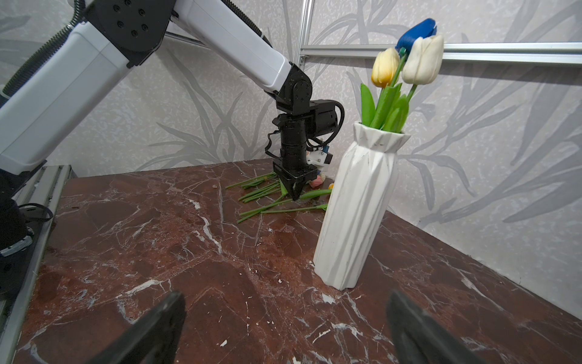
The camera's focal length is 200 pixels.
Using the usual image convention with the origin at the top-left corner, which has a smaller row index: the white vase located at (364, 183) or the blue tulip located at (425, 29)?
The blue tulip.
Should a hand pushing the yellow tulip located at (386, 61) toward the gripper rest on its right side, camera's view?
Yes.
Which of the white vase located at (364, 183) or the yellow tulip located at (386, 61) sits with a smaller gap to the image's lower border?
The white vase.
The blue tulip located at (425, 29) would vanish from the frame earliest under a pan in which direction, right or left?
Left.
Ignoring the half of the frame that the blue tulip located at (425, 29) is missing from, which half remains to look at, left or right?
Right.
